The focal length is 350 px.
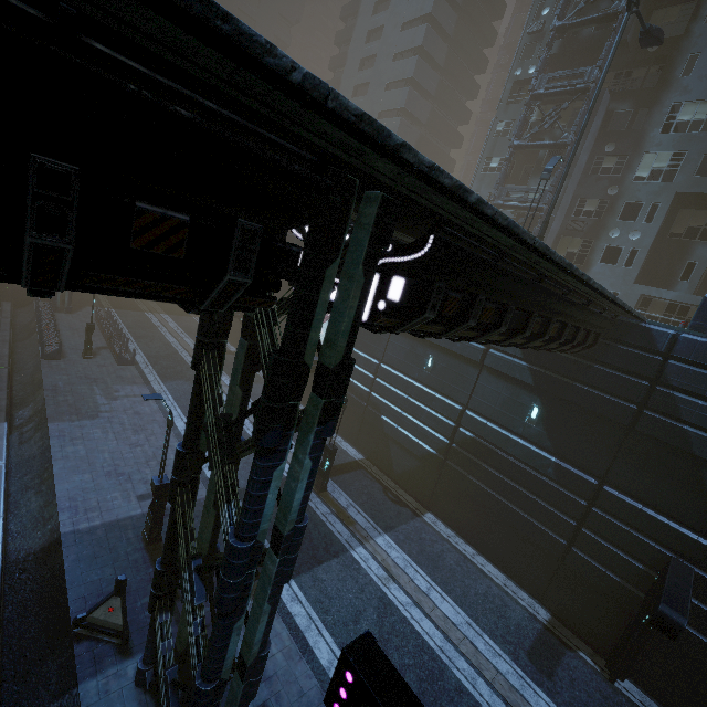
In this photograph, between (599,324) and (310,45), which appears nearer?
(599,324)

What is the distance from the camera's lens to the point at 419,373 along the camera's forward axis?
19484 millimetres

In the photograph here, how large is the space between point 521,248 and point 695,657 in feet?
49.6

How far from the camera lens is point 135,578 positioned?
11.1 meters

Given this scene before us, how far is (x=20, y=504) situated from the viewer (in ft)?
44.2

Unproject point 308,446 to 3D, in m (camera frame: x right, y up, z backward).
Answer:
(-0.69, -1.44, -5.47)

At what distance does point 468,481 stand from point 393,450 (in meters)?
4.85

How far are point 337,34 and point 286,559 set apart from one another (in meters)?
62.2

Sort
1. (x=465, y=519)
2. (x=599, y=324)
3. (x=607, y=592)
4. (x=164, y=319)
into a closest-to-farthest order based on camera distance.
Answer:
(x=599, y=324) → (x=607, y=592) → (x=465, y=519) → (x=164, y=319)

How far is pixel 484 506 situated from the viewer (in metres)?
16.6

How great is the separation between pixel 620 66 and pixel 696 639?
111 feet

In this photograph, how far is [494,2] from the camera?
137 ft

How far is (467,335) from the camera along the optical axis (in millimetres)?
7355

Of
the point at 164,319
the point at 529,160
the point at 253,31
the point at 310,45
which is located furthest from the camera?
the point at 310,45

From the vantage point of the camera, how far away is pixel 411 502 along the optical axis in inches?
748

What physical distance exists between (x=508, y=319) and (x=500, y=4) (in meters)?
56.2

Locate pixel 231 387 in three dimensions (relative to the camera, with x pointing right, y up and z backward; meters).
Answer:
(-2.56, -0.71, -7.42)

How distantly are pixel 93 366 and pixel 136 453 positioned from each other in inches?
419

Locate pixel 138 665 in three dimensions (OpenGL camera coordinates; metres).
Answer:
(-5.15, -7.48, -8.48)

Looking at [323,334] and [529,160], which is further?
[529,160]

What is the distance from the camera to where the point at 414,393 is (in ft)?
63.7

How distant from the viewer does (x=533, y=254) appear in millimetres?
6098

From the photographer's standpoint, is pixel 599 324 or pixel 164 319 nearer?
pixel 599 324
